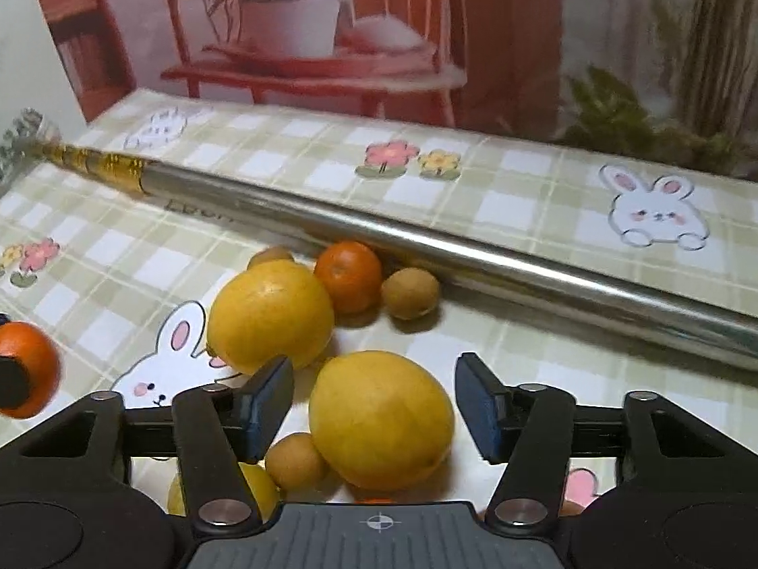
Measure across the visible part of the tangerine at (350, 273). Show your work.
True size ≈ 3.9 cm
Edge pixels: (334, 244), (370, 308)
Size in pixels = √((370 - 334)² + (308 - 244)²) = 73 px
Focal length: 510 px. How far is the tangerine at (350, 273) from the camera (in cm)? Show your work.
Distance from the camera = focal length × true size / size in pixels = 510 × 3.9 / 73 = 27.2 cm
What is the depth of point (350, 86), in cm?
63.3
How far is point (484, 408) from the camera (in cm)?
10.6
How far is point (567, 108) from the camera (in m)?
0.547
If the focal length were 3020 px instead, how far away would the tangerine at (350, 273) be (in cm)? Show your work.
Distance from the camera = focal length × true size / size in pixels = 3020 × 3.9 / 73 = 161.3 cm
